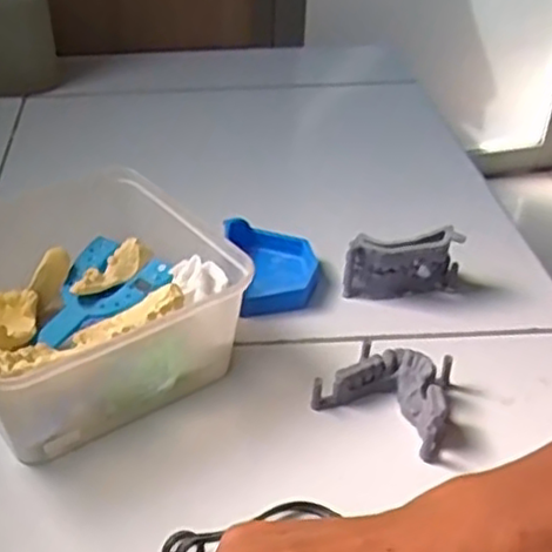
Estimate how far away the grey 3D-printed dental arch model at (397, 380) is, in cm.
43.2
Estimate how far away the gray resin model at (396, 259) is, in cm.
50.6
